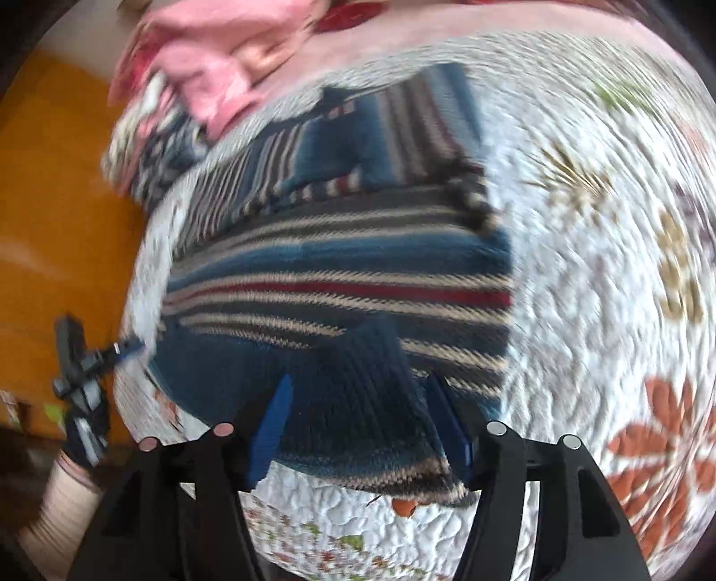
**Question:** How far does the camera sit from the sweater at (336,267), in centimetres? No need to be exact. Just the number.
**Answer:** 23

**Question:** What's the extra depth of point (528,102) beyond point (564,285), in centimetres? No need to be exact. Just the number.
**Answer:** 3

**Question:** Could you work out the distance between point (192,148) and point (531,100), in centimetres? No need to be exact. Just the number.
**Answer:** 68

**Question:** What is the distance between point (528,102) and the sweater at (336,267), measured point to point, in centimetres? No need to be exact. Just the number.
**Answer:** 26

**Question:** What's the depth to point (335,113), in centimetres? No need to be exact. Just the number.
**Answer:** 28

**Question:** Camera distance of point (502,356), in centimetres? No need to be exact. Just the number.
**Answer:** 14

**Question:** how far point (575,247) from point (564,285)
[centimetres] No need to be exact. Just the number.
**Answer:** 3

